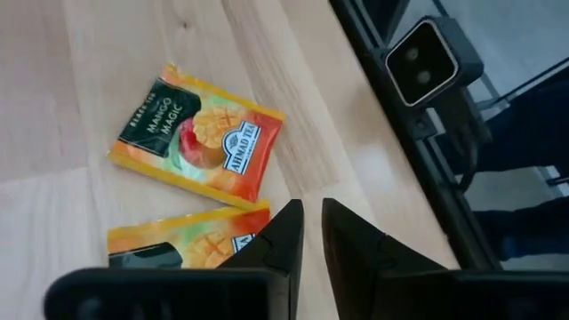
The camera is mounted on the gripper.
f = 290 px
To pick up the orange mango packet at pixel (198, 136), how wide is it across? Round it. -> The real-world width of the orange mango packet at pixel (198, 136) is close to 7 cm.
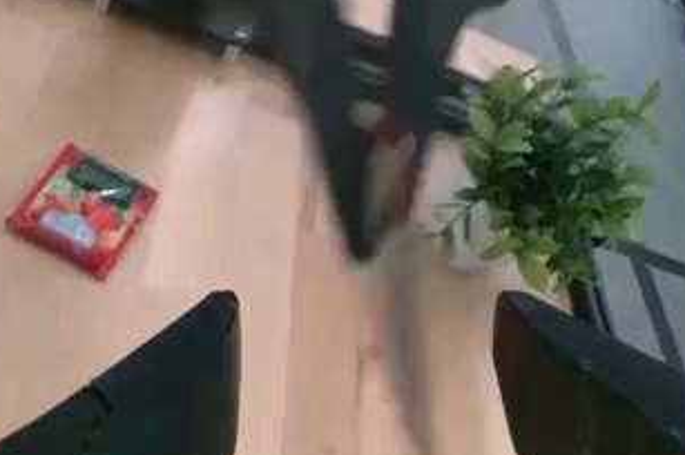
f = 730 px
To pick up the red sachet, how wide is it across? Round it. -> The real-world width of the red sachet is close to 6 cm.
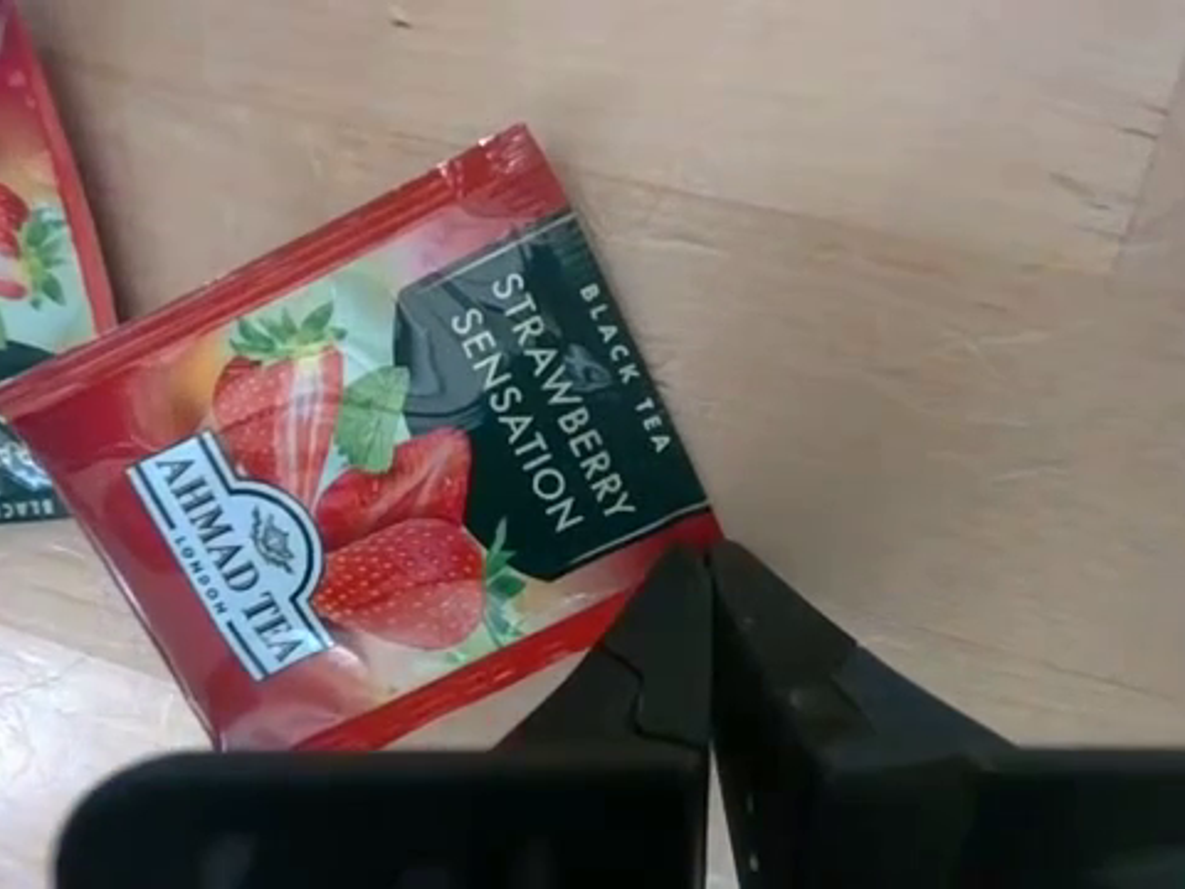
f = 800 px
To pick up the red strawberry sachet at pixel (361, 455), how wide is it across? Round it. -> The real-world width of the red strawberry sachet at pixel (361, 455) is close to 7 cm.
